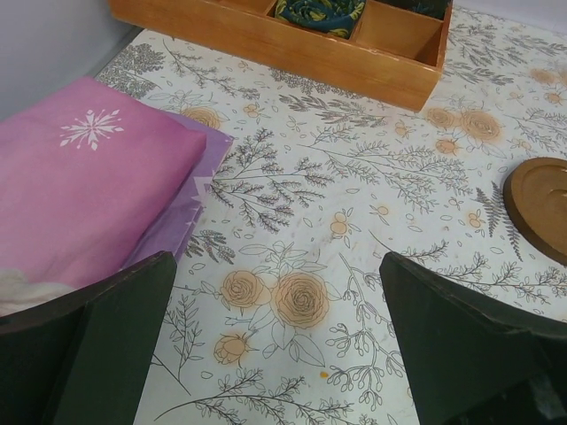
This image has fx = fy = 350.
**Is the wooden compartment box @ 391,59 leftwards compared to the claw?
A) Yes
B) No**
B)

**Need to know: does aligning with the pink cloth @ 95,161 require a leftward move of the jaws?
A) No
B) Yes**
B)

**Does the dark wooden coaster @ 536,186 lie closer than 20cm to the tips of the claw?
A) Yes
B) No**
B)

**Question for the scene: gripper goes 50cm ahead in its facing direction — is the wooden compartment box still beyond it?
A) Yes
B) No**
B)

**Give the along-axis distance from the fingertip plane to the pink cloth @ 95,161.
A) 23.4cm
B) 8.5cm
C) 14.1cm
D) 38.8cm**
B)

